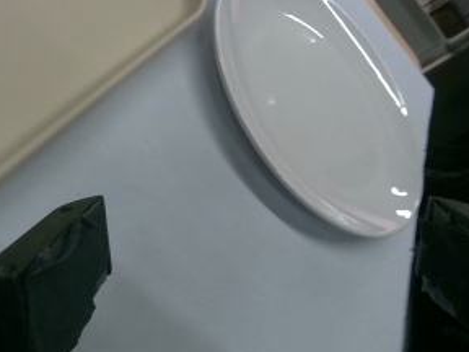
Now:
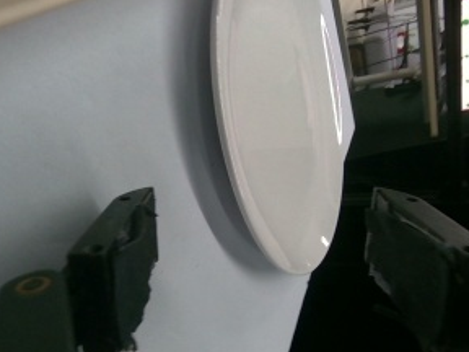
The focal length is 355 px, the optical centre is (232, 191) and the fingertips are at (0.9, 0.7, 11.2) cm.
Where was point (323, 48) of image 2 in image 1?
[354, 44]
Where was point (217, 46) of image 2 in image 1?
[228, 75]
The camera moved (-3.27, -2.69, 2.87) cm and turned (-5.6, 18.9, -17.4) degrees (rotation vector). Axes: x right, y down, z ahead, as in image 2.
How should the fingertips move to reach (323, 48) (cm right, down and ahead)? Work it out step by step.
Same point in image 1: (354, 44)
Lens distortion: small
Corrected for the turn = (354, 44) rotated by (5.6, -18.9, 17.4) degrees = (278, 40)
Shift in x = 278 − 323 = -45 px
Pixels from centre = 278 − 232 = 46 px
Depth = (focal length × move right − pixels from centre × move ahead) ÷ shift = (355 × (-3.27) − 46 × 2.87) ÷ (-45) = (-1160.85 − 132.02) ÷ (-45) = -1292.87 ÷ (-45) = 28.7 cm
Right of the camera = (x − centre x) × depth ÷ focal length = (323 − 232) × 28.7 ÷ 355 = 7.4 cm
Down from the camera = (y − centre y) × depth ÷ focal length = (48 − 191) × 28.7 ÷ 355 = -11.6 cm
Offset = (right, down, depth) − fingertips = (7.4, -11.6, 28.7) − (0.9, 0.7, 11.2) = (6.5, -12.3, 17.5) cm
Would the fingertips close on that exact spot? no
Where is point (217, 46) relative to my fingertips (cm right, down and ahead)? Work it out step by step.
Same point in image 1: (228, 75)
Lens distortion: small
Corrected for the turn = (228, 75) rotated by (5.6, -18.9, 17.4) degrees = (150, 15)
Shift in x = 150 − 217 = -67 px
Pixels from centre = 150 − 232 = -82 px
Depth = (focal length × move right − pixels from centre × move ahead) ÷ shift = (355 × (-3.27) − (-82) × 2.87) ÷ (-67) = (-1160.85 − (-235.34)) ÷ (-67) = -925.51 ÷ (-67) = 13.8 cm
Right of the camera = (x − centre x) × depth ÷ focal length = (217 − 232) × 13.8 ÷ 355 = -0.6 cm
Down from the camera = (y − centre y) × depth ÷ focal length = (46 − 191) × 13.8 ÷ 355 = -5.6 cm
Offset = (right, down, depth) − fingertips = (-0.6, -5.6, 13.8) − (0.9, 0.7, 11.2) = (-1.5, -6.3, 2.6) cm
Would the fingertips close on that exact spot? no
